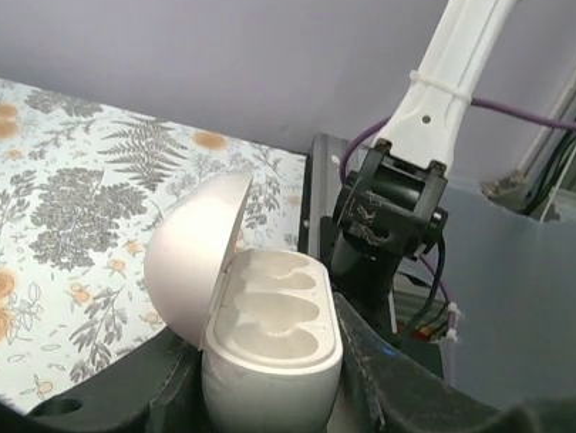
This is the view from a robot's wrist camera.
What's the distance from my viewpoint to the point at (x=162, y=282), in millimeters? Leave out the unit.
97
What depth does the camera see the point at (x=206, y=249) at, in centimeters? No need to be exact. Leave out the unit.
10
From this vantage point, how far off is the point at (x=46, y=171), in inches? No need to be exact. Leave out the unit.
22
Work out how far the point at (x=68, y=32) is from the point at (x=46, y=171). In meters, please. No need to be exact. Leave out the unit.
0.23
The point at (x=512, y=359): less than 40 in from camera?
Yes
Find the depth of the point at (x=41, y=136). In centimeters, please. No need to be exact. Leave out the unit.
62
